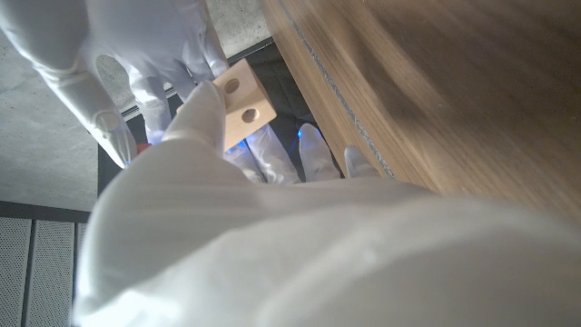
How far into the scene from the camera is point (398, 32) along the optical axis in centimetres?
15.0

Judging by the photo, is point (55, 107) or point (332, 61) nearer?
point (332, 61)

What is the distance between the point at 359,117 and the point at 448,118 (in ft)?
0.50

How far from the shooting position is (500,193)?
12.4cm

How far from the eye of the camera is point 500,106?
0.10 m

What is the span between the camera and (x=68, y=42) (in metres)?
0.12

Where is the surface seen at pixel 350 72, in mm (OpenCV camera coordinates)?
(81, -111, 253)

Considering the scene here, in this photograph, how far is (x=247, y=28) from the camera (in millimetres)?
801

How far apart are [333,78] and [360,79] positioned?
93 millimetres

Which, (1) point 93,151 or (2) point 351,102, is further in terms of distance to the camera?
(1) point 93,151

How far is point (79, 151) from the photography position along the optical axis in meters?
0.96

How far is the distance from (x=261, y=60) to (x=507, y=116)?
2.598 ft

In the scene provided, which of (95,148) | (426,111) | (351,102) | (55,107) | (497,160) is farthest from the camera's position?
(95,148)

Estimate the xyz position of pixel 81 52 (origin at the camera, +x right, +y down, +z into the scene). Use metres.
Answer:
(-0.127, -0.067, 0.125)

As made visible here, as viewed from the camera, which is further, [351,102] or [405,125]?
[351,102]

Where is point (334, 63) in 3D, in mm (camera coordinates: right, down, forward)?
(70, -140, 291)

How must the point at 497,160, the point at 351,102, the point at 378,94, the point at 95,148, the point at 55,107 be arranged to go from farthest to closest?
the point at 95,148
the point at 55,107
the point at 351,102
the point at 378,94
the point at 497,160

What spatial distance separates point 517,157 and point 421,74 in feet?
0.24

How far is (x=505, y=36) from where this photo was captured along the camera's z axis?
0.09 metres

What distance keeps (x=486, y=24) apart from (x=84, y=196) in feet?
5.79

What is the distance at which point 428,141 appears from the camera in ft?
0.55

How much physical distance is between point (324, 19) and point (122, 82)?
2.849 feet

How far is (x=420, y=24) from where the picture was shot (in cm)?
13.0
